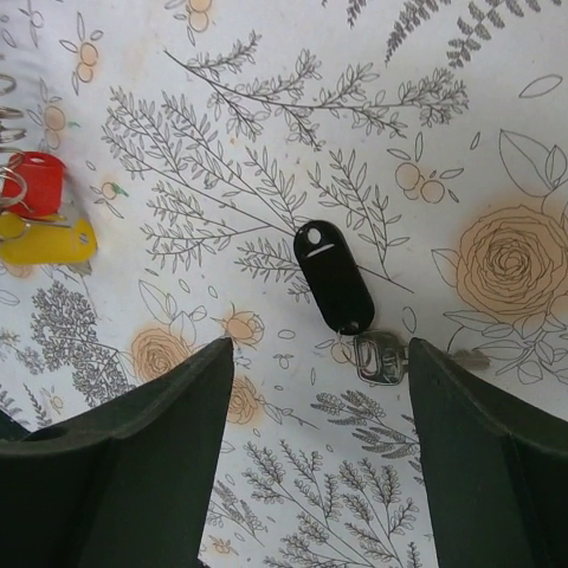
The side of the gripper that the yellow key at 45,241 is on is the left.
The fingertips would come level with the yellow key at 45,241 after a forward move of 2.5 inches.
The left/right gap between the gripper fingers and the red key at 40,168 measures 4.9 inches left.
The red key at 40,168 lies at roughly 8.0 inches from the camera.
